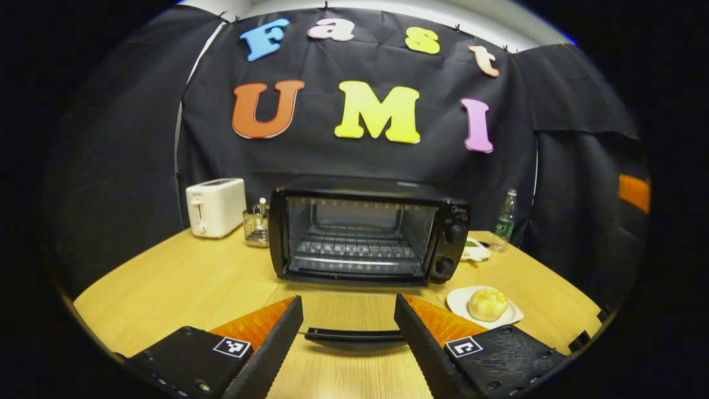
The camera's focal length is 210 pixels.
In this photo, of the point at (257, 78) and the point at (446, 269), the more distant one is the point at (257, 78).
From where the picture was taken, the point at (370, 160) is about 71.8 centimeters away.
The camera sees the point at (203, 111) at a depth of 60.2 centimeters.
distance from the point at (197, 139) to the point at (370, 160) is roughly 71.1 centimeters
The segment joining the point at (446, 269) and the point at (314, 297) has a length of 22.3 centimeters.
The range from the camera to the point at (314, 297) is 28.5 centimeters.
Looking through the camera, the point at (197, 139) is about 62.3 centimeters away.
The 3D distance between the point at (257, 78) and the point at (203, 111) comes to 27.2 centimeters.
